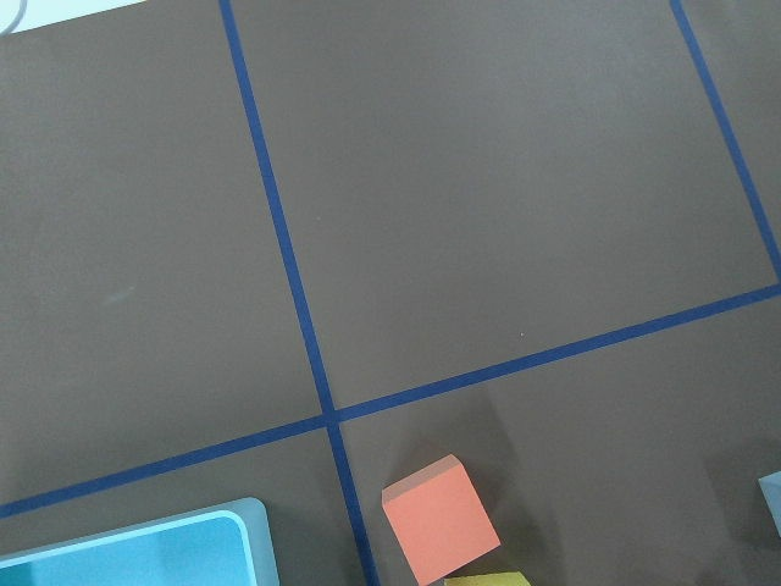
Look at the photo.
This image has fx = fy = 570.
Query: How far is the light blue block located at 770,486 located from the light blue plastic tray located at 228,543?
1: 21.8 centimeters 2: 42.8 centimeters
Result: 2: 42.8 centimeters
